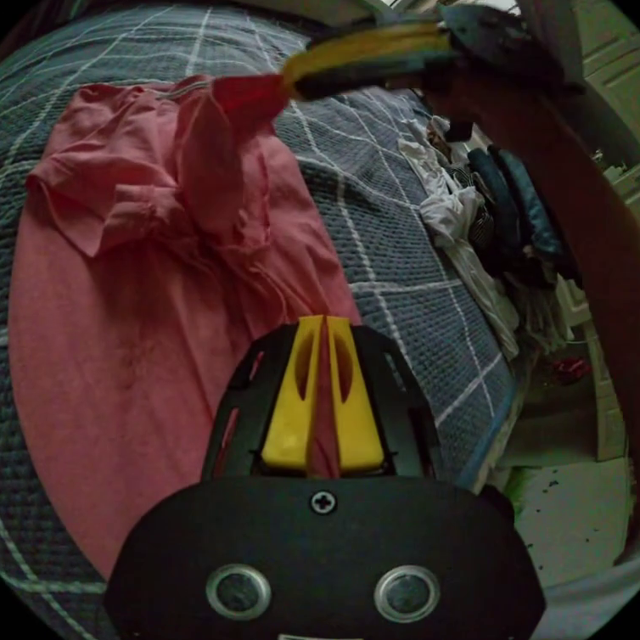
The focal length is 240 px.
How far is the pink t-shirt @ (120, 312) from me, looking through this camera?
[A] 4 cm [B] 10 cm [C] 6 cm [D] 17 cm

B

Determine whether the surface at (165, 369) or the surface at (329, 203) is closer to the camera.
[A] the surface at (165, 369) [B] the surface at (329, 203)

A

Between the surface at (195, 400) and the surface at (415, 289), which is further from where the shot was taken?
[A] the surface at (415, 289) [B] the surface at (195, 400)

A

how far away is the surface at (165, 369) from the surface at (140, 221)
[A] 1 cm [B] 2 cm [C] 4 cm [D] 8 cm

D

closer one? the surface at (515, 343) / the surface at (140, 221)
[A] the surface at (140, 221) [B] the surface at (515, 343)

A

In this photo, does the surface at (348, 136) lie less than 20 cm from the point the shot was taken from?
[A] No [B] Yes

A

